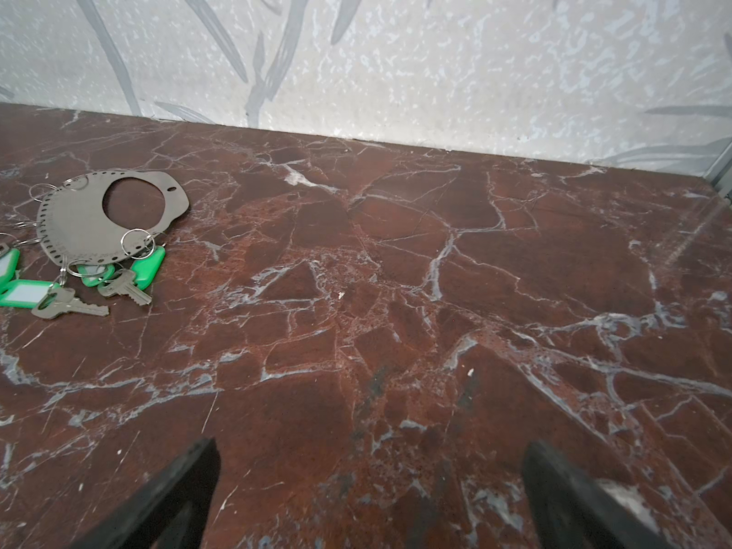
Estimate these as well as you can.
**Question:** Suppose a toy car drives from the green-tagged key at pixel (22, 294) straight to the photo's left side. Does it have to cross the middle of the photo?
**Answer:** No

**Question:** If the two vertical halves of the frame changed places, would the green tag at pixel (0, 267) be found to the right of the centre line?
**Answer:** Yes

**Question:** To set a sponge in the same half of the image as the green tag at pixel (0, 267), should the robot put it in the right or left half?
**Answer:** Left

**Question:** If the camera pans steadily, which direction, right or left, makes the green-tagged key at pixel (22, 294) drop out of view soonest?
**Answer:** Right

